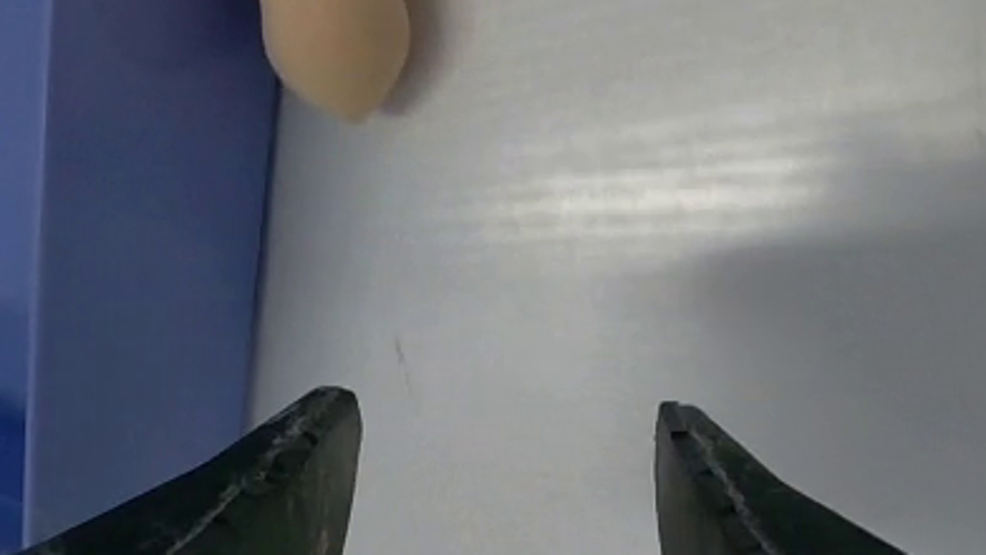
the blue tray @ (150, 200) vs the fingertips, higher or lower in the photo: Higher.
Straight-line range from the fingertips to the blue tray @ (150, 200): 122mm.
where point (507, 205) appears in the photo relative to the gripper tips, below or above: Above.
